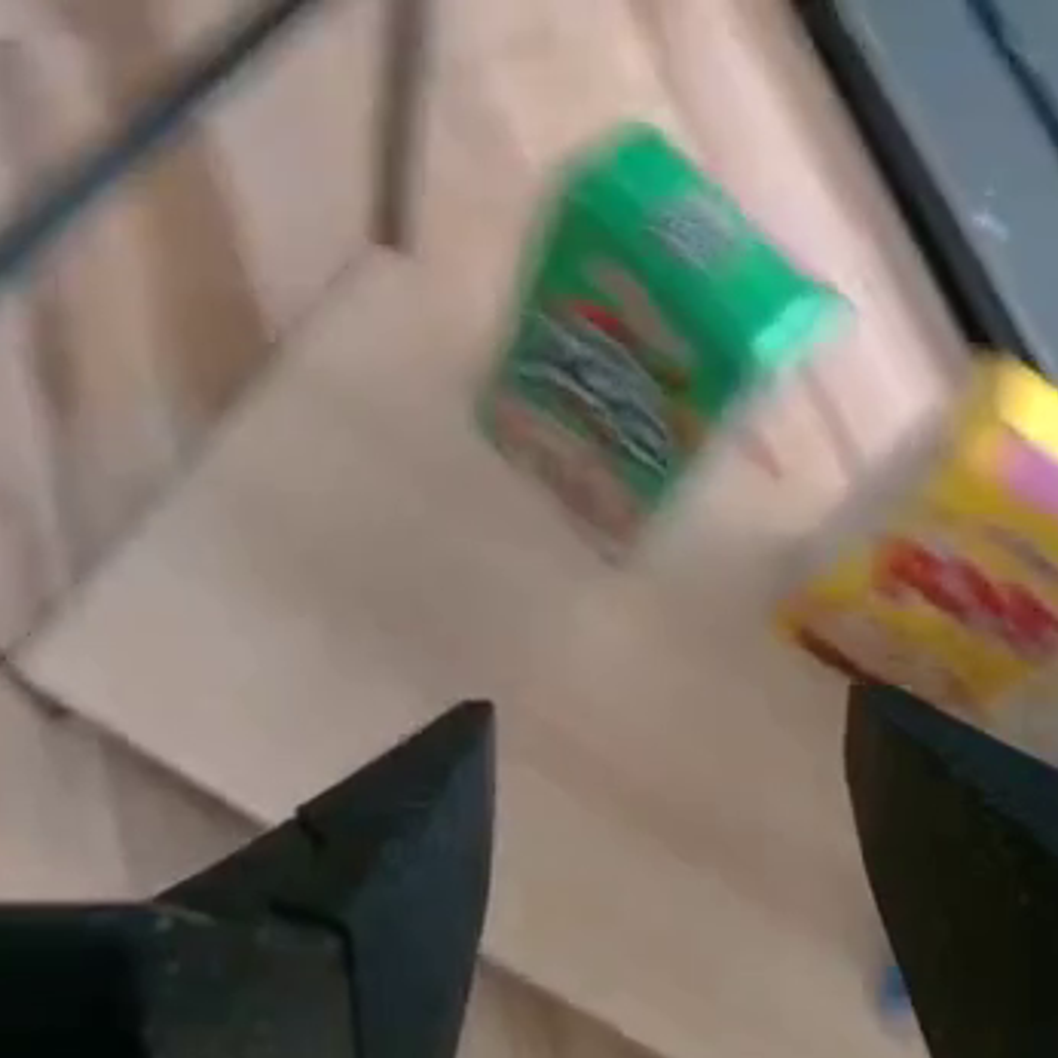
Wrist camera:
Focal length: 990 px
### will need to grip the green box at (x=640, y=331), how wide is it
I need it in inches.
~3 inches.

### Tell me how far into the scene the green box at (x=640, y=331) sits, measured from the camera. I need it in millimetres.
~260 millimetres.

